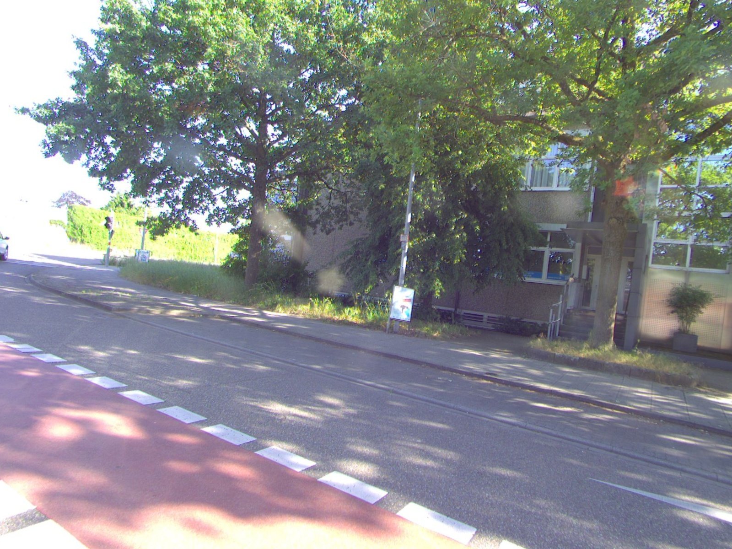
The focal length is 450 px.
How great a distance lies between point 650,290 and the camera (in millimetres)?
16276

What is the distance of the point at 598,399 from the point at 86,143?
48.4ft

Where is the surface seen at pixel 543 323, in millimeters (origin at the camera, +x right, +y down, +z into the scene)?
(7474, 1991, 18653)

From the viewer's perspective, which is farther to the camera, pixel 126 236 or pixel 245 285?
pixel 126 236

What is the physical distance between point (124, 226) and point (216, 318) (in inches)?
2536

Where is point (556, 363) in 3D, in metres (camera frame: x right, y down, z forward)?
(4.22, 1.91, 9.77)

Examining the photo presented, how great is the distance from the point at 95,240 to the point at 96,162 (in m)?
55.5

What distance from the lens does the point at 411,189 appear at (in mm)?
12215

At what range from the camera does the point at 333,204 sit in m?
21.7

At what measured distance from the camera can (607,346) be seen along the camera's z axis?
33.2ft

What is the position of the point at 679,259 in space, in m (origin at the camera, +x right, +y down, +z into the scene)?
(12.52, -0.58, 17.60)

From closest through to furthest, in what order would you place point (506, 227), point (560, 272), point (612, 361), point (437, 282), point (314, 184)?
point (612, 361)
point (437, 282)
point (506, 227)
point (560, 272)
point (314, 184)

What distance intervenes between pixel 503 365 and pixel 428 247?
5.79 m

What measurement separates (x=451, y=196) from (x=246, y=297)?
7.80 meters

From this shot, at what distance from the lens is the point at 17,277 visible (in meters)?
17.2

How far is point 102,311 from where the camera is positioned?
1151 centimetres

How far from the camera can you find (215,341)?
907cm

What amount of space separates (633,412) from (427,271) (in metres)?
7.95

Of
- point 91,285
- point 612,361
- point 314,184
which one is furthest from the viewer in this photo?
point 314,184

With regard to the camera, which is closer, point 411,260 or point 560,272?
point 411,260

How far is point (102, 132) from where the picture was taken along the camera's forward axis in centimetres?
1304

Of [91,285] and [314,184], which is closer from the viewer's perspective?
[91,285]

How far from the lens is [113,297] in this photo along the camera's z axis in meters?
13.1
